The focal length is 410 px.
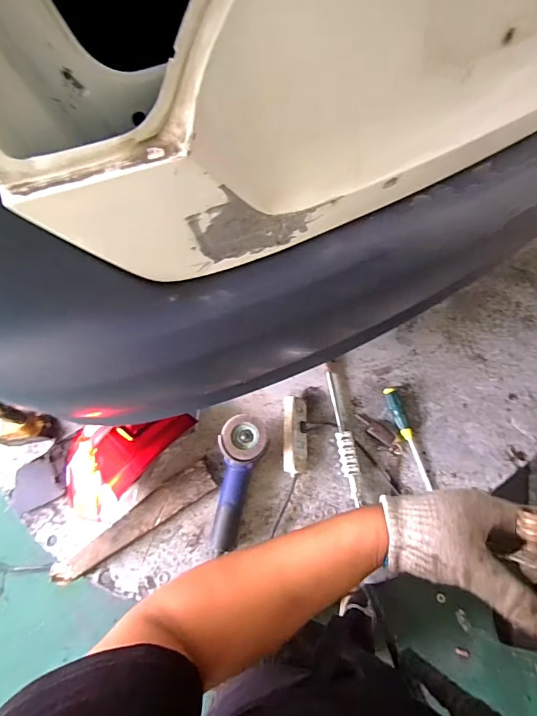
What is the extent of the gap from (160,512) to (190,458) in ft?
0.46

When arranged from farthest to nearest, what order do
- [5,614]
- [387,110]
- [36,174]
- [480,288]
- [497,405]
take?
[5,614], [480,288], [497,405], [387,110], [36,174]

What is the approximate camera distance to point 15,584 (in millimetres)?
1371

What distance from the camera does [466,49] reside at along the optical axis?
14.88 inches

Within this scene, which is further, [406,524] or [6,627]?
[6,627]

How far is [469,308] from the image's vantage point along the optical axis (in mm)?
1092

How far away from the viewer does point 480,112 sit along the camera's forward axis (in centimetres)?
43.0

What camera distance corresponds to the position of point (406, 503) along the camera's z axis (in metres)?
0.37

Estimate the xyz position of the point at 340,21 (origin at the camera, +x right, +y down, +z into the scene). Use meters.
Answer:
(0.055, -0.255, 0.314)

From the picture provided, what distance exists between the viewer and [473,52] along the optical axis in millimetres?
385

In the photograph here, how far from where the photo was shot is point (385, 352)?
1069mm

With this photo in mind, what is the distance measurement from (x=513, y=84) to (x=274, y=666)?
29.44 inches

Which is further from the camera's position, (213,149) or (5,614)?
(5,614)

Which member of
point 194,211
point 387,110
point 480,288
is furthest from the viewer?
point 480,288

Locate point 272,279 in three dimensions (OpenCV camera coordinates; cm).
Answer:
(0.4, -8.3, 43.6)

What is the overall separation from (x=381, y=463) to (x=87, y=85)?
884 mm

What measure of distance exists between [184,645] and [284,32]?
1.564ft

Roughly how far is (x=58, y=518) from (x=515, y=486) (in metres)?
1.40

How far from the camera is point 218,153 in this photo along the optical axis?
0.31 m

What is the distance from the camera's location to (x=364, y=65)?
344 mm

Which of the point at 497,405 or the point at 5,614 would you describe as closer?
the point at 497,405

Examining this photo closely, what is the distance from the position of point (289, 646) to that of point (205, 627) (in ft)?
0.96

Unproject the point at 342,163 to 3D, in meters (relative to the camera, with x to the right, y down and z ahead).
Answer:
(0.070, -0.184, 0.392)
